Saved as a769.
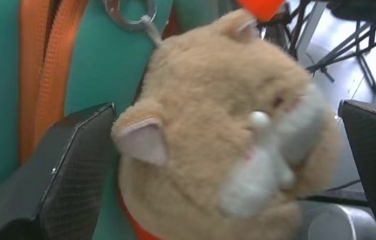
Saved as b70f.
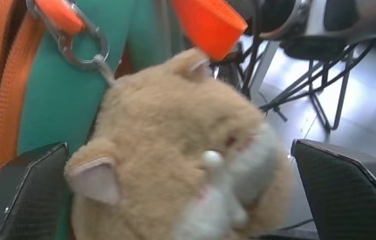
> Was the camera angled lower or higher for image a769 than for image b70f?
lower
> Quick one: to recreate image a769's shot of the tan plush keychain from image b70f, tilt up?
no
